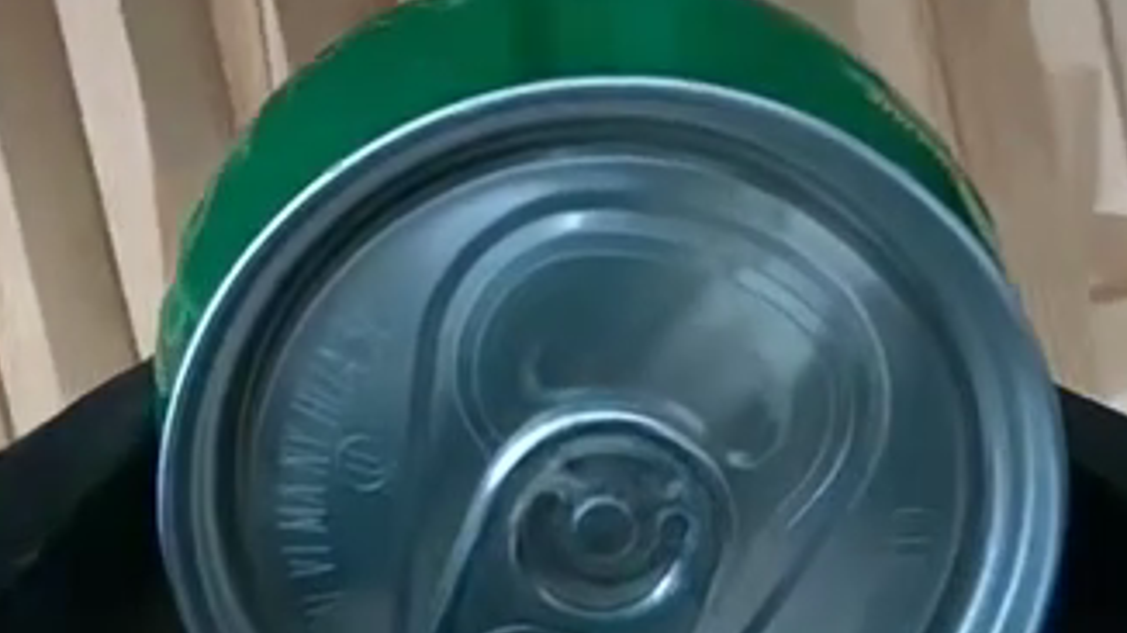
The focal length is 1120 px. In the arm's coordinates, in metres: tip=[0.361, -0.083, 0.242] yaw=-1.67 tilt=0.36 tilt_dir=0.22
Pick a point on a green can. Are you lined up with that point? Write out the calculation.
Green can: pixel (610, 468)
Spot straight below the gripper: (563, 391)
Gap right in the picture ≈ 0.004 m
Gap up in the picture ≈ 0.000 m
Picture right, in the arm's axes = (cos(yaw), sin(yaw)) = (cos(-1.67), sin(-1.67)) = (-0.099, -0.995)
Picture up, in the arm's axes = (-sin(yaw), cos(yaw)) = (0.995, -0.099)
Move = gap right * picture right + gap up * picture up = 0.004 * (-0.099, -0.995) + 0.000 * (0.995, -0.099) = (0.000, -0.004) m
Target = tip + move = (0.361, -0.083) + (0.000, -0.004) = (0.361, -0.087) m
Length of the move = sqrt(0.000^2 + (-0.004)^2) = 0.004 m
Lined up (within 0.02 m)? 0.004 < 0.02, so yes
